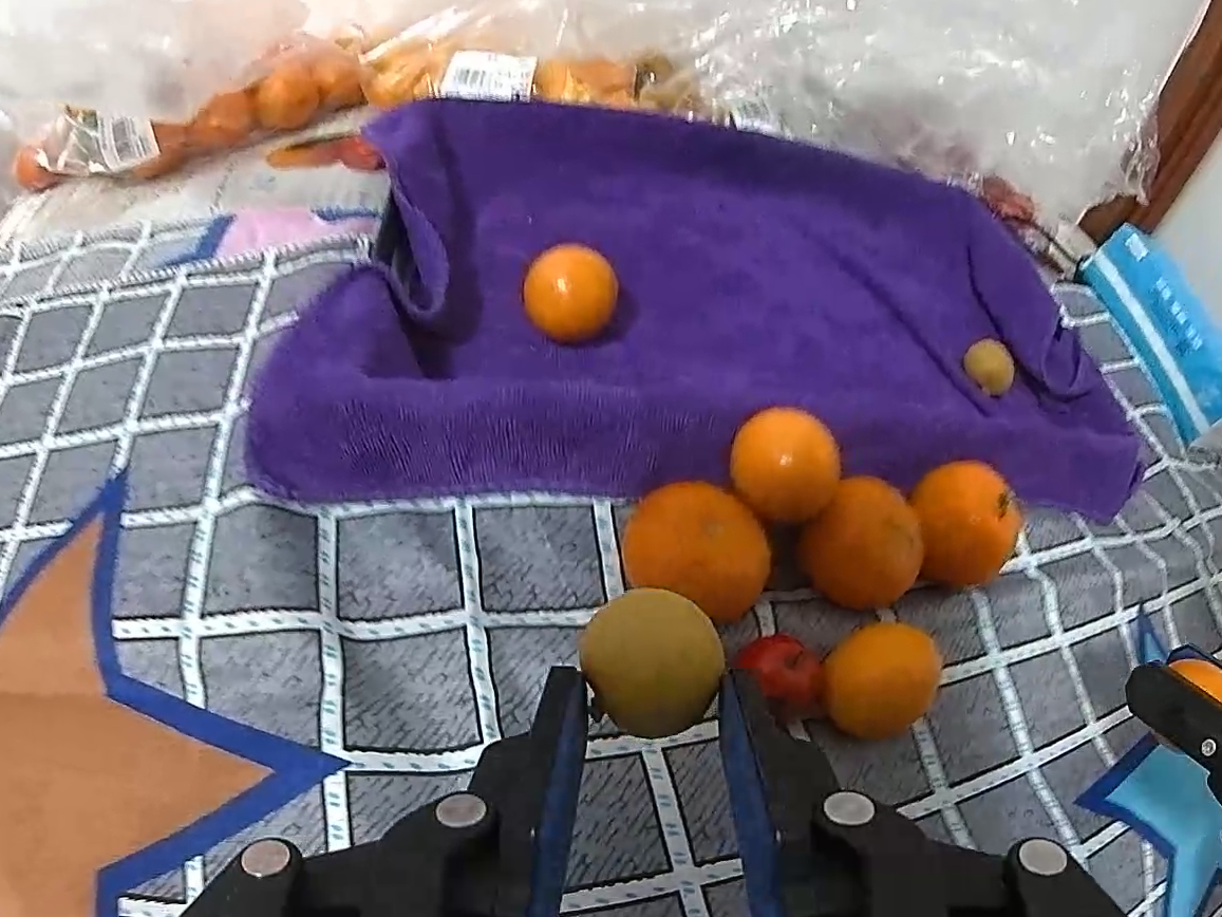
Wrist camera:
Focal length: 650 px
Input: If the image is revealed gradually from the bottom up, which of the small greenish fruit located at column 990, row 366 or the yellow-green round fruit located at column 652, row 674 appears last?
Output: the small greenish fruit
Input: Sweeping across the image from its right edge, which of the small greenish fruit located at column 990, row 366 or the yellow-green round fruit located at column 652, row 674 would the gripper draw level with first?
Output: the small greenish fruit
Input: If this photo were converted to a disparity image with closer points shown lighter, which would be lighter, the small greenish fruit located at column 990, row 366 or the red fruit located at column 781, row 669?
Output: the red fruit
Input: Towing the small greenish fruit located at column 990, row 366 and the oval orange fruit located at column 881, row 679 away from the lens together, is the oval orange fruit located at column 881, row 679 the trailing one?
Output: yes
Input: Once the image is turned upside down by a half-turn rotation, is the small greenish fruit located at column 990, row 366 on the right or left of the yellow-green round fruit located at column 652, row 674?
Output: left
Input: Which side of the image centre is crowded by the oval orange fruit located at column 881, row 679, left or right?
Output: right
